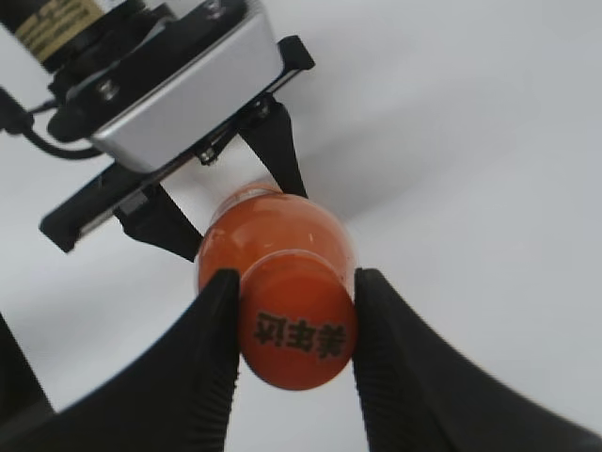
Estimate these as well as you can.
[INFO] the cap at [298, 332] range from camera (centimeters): 10
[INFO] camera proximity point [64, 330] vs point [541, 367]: point [64, 330]
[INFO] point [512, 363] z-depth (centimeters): 38
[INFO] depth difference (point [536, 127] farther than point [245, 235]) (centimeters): 22
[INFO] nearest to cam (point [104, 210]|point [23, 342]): point [104, 210]
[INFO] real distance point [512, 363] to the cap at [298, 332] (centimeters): 34
